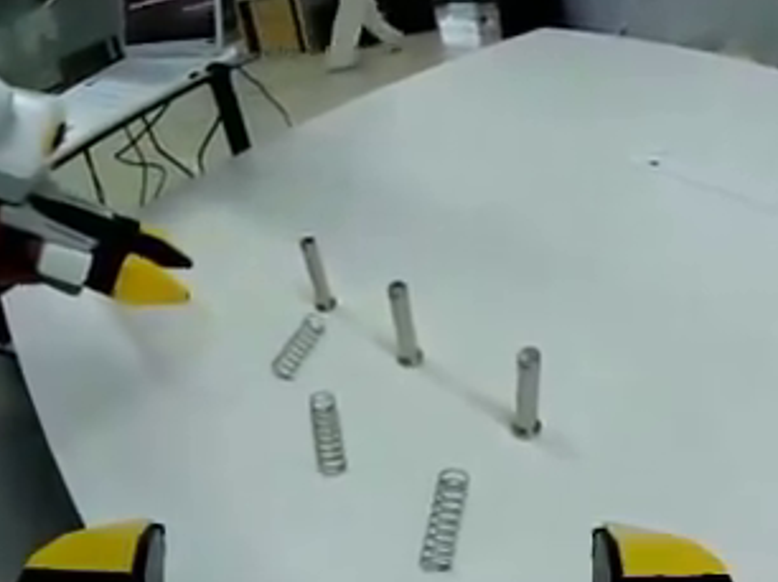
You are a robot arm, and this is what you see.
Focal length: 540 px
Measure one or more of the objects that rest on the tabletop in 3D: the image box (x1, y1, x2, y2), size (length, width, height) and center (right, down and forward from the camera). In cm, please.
1. metal bolt: [511, 346, 542, 437], [1.4, 0.7, 5.5], [7.2, 5.6, 26.8] cm

